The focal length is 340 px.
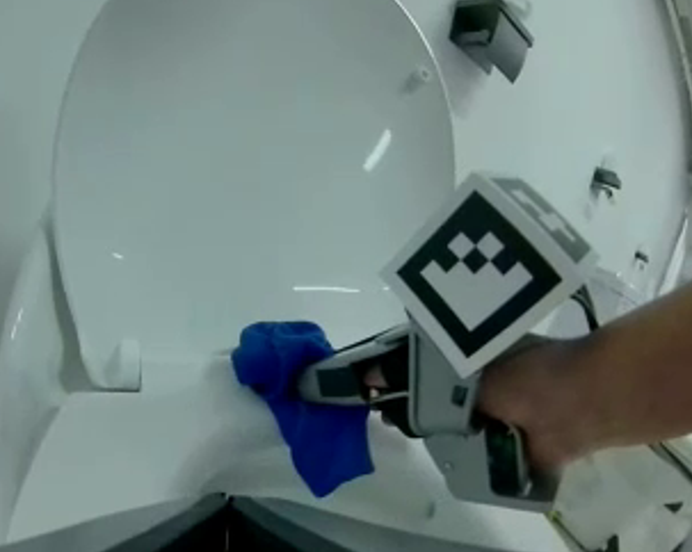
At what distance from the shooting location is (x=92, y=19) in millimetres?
346

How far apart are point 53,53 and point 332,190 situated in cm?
43.4

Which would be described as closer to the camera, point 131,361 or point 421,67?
point 131,361

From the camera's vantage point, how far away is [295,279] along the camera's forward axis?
0.310 metres

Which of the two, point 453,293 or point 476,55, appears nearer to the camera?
point 453,293

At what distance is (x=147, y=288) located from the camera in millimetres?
227

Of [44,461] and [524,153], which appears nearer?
[44,461]

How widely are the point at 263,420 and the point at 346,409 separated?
6.1cm

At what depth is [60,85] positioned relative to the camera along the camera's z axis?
345 mm

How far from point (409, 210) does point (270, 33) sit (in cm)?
20.9

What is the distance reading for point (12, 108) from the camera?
0.310 metres

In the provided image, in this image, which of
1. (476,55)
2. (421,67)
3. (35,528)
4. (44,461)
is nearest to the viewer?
(35,528)

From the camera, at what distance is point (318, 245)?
0.320 metres

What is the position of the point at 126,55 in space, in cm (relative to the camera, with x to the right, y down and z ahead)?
(-13.6, -16.2, 19.0)

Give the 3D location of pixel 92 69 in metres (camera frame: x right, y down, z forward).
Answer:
(-0.154, -0.149, 0.175)

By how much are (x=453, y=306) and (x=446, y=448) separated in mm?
83

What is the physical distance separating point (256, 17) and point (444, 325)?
0.273m

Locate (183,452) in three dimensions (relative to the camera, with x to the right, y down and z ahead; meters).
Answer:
(-0.094, 0.109, 0.176)

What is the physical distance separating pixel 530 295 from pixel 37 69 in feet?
1.918

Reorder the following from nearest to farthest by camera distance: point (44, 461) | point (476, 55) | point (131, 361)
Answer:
1. point (44, 461)
2. point (131, 361)
3. point (476, 55)

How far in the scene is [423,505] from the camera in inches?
12.18

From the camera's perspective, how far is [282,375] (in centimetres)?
22.6

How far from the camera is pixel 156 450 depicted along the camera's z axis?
16.7cm
